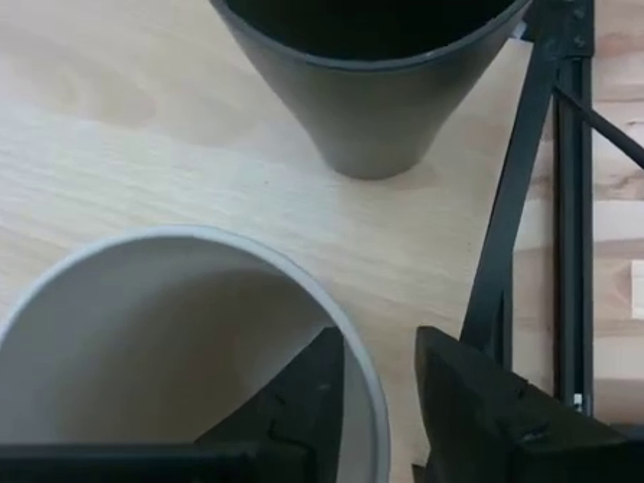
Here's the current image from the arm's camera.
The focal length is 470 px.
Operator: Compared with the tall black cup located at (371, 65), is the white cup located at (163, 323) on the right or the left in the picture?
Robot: left
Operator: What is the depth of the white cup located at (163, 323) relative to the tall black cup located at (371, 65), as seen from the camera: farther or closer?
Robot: farther
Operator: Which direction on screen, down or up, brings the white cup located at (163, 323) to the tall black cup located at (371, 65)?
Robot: up
